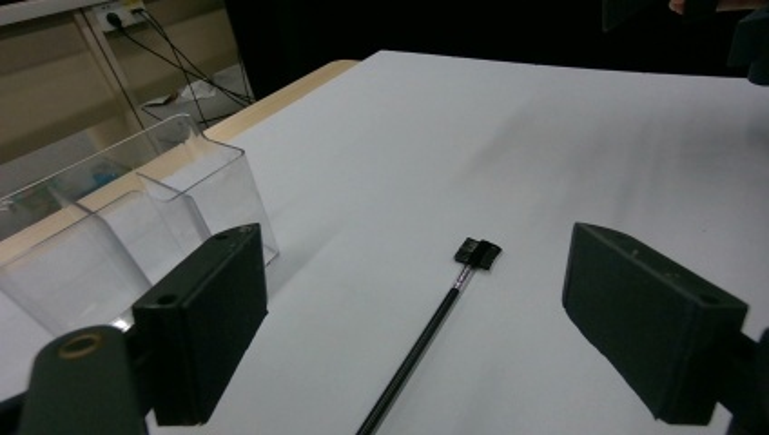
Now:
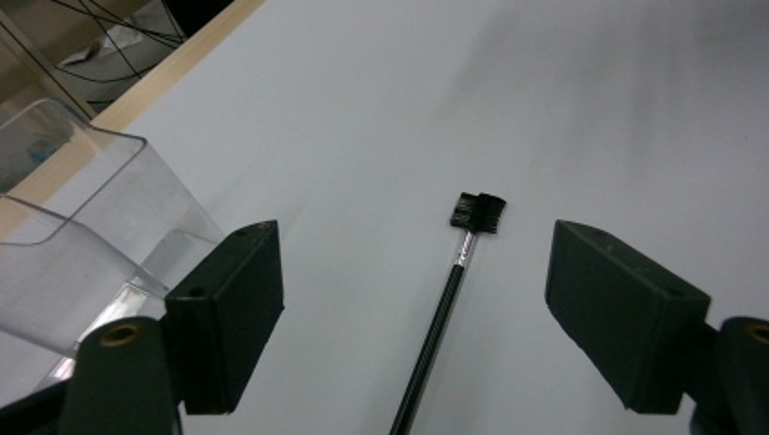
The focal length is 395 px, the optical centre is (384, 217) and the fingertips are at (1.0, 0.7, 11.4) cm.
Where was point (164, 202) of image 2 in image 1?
[243, 199]
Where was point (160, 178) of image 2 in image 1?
[244, 182]
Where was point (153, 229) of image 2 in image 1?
[230, 216]
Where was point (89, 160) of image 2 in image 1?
[190, 163]
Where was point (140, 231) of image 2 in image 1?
[223, 215]
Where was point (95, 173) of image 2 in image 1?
[196, 171]
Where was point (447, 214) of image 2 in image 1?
[452, 252]
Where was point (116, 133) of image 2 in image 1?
[222, 143]
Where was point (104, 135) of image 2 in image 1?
[211, 144]
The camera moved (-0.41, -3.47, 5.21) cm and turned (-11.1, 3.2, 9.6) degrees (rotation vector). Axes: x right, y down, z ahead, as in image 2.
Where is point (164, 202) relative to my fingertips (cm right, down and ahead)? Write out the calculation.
Match in image 1: (243, 199)
Lens distortion: small
Without the rotation = (243, 199) rotated by (11.1, -3.2, -9.6) degrees = (206, 147)
Shift in y = 147 - 202 = -55 px
Pixels from centre = 147 - 217 = -70 px
Depth = (focal length · move down - pixels from centre · move ahead) / shift = (395 · (-3.47) - (-70) · 5.21) / (-55) = (-1370.65 - (-364.7)) / (-55) = -1005.95 / (-55) = 18.3 cm
Right of the camera = (x - centre x) · depth / focal length = (164 - 384) · 18.3 / 395 = -10.2 cm
Down from the camera = (y - centre y) · depth / focal length = (202 - 217) · 18.3 / 395 = -0.7 cm
Offset = (right, down, depth) - fingertips = (-10.2, -0.7, 18.3) - (1.0, 0.7, 11.4) = (-11.2, -1.4, 6.9) cm
Between the fingers? no
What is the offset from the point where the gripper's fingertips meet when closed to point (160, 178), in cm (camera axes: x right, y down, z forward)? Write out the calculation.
Match in image 1: (244, 182)
Lens distortion: small
Without the rotation = (244, 182) rotated by (11.1, -3.2, -9.6) degrees = (203, 129)
Shift in y = 129 - 178 = -49 px
Pixels from centre = 129 - 217 = -88 px
Depth = (focal length · move down - pixels from centre · move ahead) / shift = (395 · (-3.47) - (-88) · 5.21) / (-49) = (-1370.65 - (-458.48)) / (-49) = -912.17 / (-49) = 18.6 cm
Right of the camera = (x - centre x) · depth / focal length = (160 - 384) · 18.6 / 395 = -10.5 cm
Down from the camera = (y - centre y) · depth / focal length = (178 - 217) · 18.6 / 395 = -1.8 cm
Offset = (right, down, depth) - fingertips = (-10.5, -1.8, 18.6) - (1.0, 0.7, 11.4) = (-11.5, -2.5, 7.2) cm
Between the fingers? no
